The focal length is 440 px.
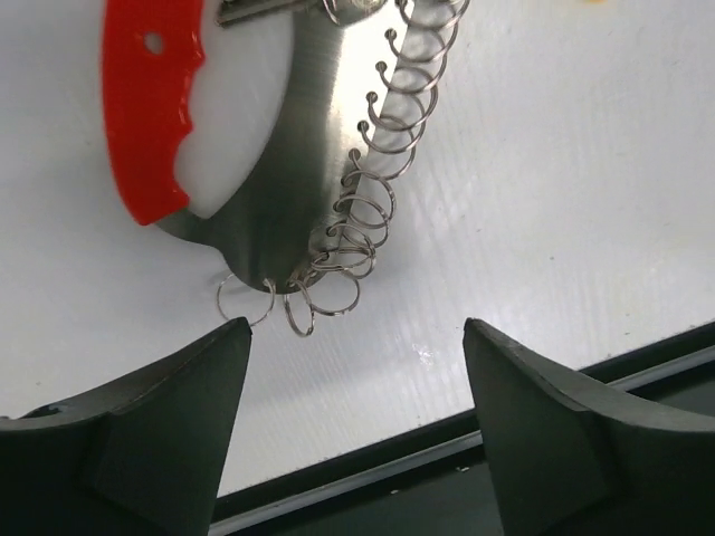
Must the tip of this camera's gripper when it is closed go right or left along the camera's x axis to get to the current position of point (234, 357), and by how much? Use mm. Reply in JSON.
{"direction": "left", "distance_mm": 36}

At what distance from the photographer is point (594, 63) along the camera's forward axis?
0.157 m

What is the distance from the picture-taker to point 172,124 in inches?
5.60

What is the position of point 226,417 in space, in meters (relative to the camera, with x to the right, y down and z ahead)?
(-0.038, 0.040, 0.123)

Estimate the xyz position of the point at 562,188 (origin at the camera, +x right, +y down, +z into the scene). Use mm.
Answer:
(81, -35, 175)

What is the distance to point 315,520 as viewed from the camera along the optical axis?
0.235m

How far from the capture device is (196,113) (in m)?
0.143

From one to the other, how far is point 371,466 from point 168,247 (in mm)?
151

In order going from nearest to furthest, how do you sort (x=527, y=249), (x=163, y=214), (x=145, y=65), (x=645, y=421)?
(x=645, y=421), (x=145, y=65), (x=163, y=214), (x=527, y=249)

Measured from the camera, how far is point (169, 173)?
0.149 m

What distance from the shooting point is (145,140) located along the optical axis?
0.468 feet

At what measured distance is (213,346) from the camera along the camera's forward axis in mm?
114

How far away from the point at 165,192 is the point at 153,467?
100 millimetres

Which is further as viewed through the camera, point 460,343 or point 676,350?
point 676,350

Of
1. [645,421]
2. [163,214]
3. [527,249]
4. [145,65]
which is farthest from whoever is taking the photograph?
[527,249]

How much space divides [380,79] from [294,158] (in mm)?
39

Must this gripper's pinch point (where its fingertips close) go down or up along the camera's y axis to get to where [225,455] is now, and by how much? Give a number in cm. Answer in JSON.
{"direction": "down", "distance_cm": 3.4}

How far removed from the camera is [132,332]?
174 mm

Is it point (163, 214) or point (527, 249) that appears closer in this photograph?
point (163, 214)

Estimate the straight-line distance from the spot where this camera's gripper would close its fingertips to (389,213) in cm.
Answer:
4.7

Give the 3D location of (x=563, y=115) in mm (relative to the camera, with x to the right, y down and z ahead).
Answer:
(76, -60, 163)

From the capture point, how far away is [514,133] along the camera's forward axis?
163 mm

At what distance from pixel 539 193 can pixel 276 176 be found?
10.3cm

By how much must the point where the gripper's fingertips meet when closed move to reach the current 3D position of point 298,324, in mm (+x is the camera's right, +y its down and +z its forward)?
(-24, 4, 34)

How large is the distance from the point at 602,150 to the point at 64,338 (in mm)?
225
